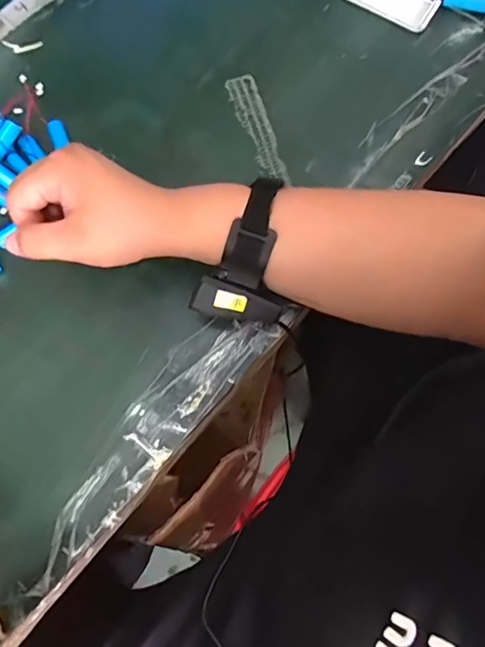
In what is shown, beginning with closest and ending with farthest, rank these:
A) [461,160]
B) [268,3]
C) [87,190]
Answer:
[87,190] < [268,3] < [461,160]

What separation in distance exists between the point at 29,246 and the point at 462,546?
327mm

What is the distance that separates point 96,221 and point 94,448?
200 millimetres

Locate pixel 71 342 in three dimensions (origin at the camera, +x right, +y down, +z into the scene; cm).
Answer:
(-15.3, 1.6, 44.9)

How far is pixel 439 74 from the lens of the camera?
485mm

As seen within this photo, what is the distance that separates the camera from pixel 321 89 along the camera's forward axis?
49.9cm

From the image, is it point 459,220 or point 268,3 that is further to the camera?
point 268,3

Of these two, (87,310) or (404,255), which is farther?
(87,310)

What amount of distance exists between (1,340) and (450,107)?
470 millimetres

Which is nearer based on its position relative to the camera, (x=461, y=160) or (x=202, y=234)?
(x=202, y=234)

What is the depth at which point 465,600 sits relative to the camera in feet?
0.76

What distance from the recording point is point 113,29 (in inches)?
20.14

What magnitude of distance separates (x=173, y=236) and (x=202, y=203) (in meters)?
0.03

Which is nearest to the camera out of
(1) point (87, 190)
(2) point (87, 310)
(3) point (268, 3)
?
(1) point (87, 190)

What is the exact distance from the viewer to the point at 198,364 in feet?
1.40

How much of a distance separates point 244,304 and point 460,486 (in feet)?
0.66

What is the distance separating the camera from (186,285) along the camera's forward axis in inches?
17.68

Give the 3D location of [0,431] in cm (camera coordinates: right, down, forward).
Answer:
(-20.3, 8.9, 42.6)

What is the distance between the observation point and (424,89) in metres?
0.48

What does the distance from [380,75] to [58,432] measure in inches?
18.05

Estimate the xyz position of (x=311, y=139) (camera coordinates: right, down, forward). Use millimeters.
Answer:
(75, -198, 520)

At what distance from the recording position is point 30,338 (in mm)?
442

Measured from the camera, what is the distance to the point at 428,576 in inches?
10.12
